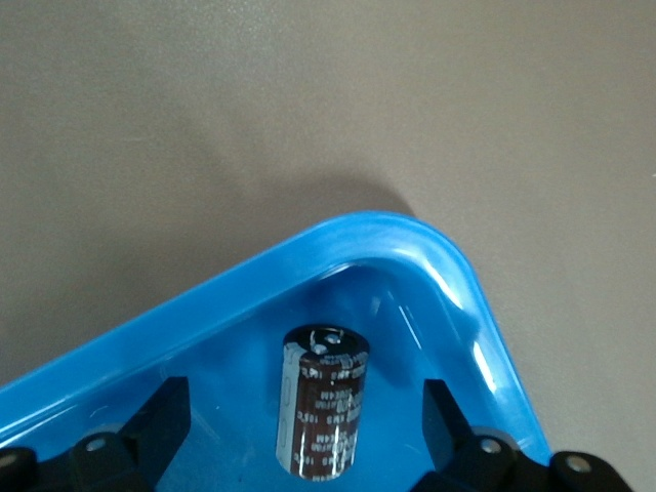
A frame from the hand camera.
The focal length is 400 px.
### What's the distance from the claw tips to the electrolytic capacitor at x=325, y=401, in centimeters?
4.1 cm.

